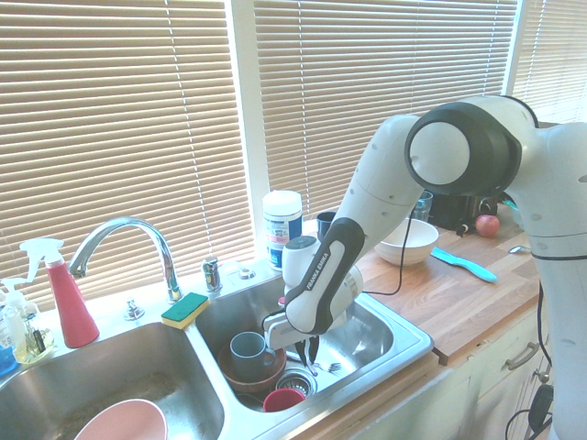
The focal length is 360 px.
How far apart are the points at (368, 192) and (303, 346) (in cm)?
47.6
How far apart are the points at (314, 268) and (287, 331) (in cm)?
27.5
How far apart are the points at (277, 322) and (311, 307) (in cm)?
19.5
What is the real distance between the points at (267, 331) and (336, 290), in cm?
26.9
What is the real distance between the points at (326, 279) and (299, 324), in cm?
11.1
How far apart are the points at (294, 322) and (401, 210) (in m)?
0.28
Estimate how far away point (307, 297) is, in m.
0.63
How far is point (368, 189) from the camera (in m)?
0.55
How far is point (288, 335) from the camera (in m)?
0.82
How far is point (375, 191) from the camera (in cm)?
53.9
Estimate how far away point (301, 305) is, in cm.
63.9
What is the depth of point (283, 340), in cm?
82.1
